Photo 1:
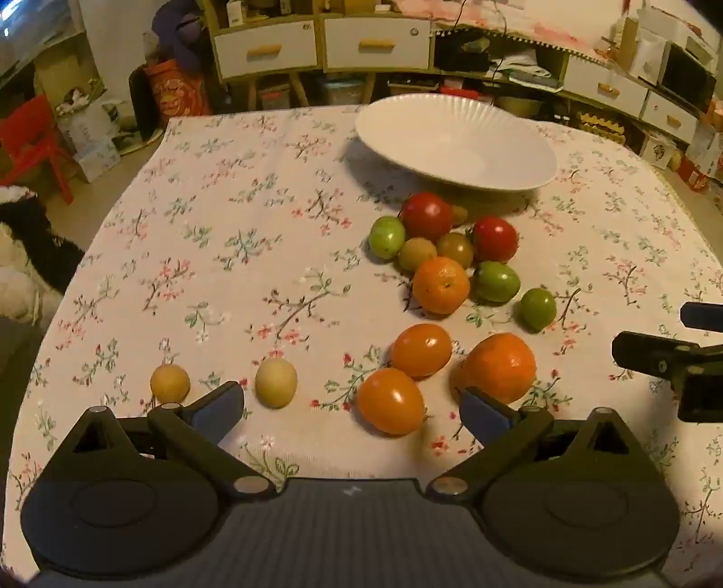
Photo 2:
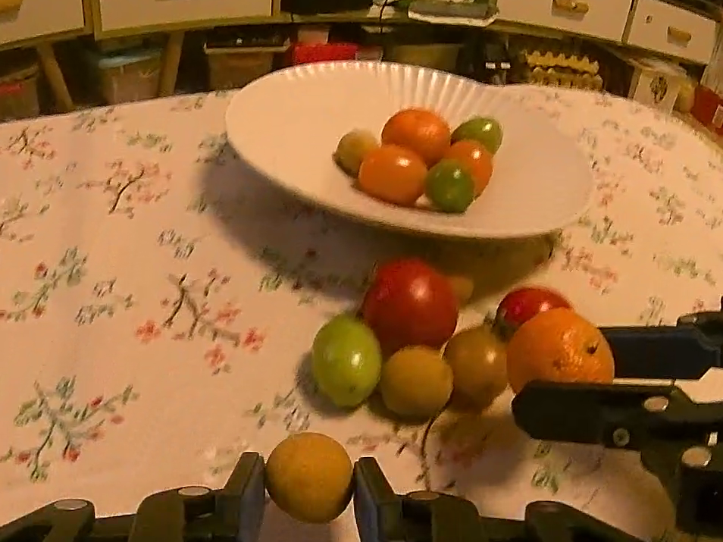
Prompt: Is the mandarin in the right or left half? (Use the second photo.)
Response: right

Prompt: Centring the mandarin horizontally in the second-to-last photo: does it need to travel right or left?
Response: left

